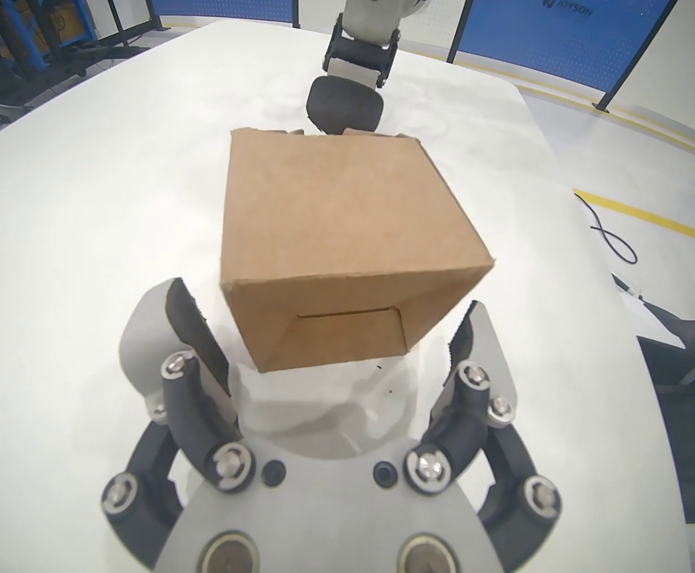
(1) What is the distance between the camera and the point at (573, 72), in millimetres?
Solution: 2115 mm
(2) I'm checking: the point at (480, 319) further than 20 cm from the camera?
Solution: no
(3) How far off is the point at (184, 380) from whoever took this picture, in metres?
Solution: 0.070 m
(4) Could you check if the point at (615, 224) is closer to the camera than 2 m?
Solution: yes
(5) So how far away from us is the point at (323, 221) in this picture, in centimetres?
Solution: 7.4 cm
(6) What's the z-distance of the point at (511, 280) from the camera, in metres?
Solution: 0.184 m
